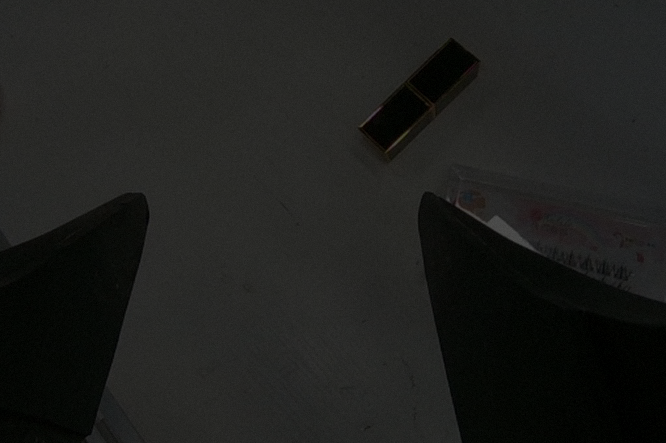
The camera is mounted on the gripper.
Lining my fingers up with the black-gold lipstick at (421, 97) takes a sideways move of 71 millimeters to the right.
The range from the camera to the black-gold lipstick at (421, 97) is 284 millimeters.
